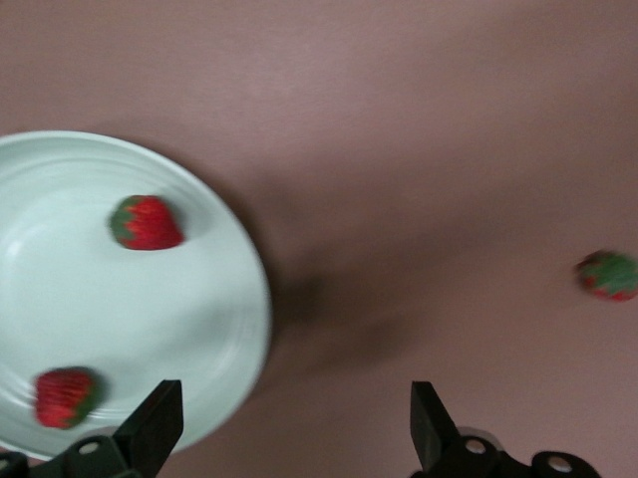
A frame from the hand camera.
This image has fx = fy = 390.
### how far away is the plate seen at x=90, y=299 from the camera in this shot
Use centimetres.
23.1 cm.

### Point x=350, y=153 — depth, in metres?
0.226 m.

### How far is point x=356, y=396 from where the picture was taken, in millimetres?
266 mm.

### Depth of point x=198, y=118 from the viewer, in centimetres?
21.5 cm.

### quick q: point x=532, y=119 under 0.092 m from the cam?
No.

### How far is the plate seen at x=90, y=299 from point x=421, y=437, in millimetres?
203 mm.

